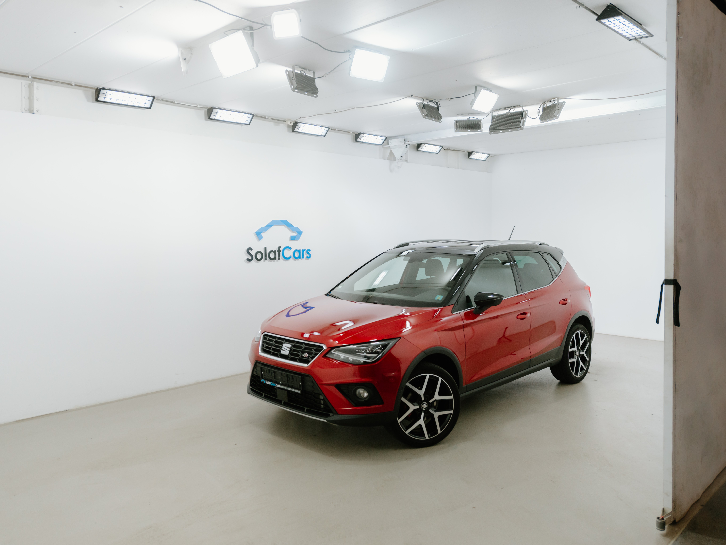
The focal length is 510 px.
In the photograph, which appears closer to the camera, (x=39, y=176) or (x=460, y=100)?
(x=39, y=176)

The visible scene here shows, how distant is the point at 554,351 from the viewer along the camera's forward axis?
471 centimetres

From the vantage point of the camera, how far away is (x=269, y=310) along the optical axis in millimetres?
5979

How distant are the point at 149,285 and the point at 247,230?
4.16 feet

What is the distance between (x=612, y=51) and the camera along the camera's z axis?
3.87 metres

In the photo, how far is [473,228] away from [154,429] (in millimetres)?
6444

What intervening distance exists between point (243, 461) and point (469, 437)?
165cm

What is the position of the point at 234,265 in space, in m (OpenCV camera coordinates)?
(-1.45, -0.08, 5.65)

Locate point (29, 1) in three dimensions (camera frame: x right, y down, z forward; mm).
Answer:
(-1884, -1530, 2819)

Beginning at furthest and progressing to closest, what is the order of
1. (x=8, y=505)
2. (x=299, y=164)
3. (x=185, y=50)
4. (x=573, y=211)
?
1. (x=573, y=211)
2. (x=299, y=164)
3. (x=185, y=50)
4. (x=8, y=505)

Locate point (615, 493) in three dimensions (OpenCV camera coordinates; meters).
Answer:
(1.47, 1.29, 3.00)

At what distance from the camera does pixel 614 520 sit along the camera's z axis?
107 inches

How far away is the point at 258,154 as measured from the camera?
587 centimetres

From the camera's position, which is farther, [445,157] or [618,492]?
[445,157]

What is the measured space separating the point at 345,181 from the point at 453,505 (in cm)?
477

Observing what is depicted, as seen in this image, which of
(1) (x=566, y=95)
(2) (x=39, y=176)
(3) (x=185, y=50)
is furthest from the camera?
(1) (x=566, y=95)

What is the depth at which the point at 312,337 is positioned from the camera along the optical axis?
3479mm

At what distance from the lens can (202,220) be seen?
5.39m

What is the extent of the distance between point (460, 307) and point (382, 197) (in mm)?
3788

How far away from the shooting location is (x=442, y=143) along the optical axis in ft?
25.7

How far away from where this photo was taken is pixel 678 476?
2587 mm

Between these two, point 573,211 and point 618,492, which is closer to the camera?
point 618,492

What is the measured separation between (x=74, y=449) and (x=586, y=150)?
307 inches
